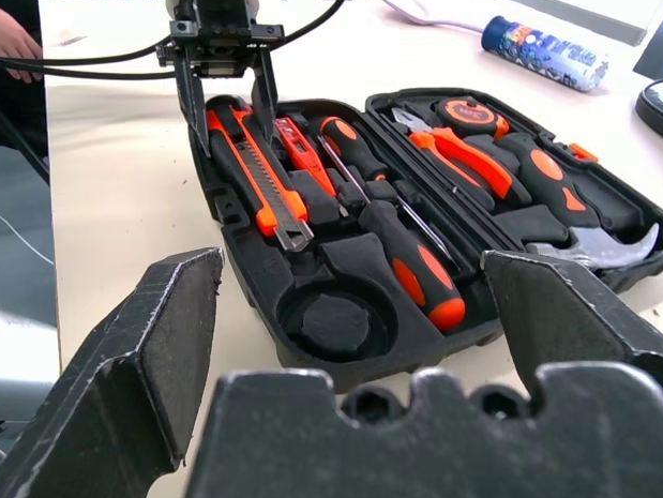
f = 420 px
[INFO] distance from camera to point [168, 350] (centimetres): 6.6
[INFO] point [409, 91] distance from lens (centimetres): 39.5
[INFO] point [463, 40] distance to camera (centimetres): 66.2
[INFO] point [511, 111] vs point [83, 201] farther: point [511, 111]
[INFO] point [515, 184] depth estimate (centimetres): 29.9
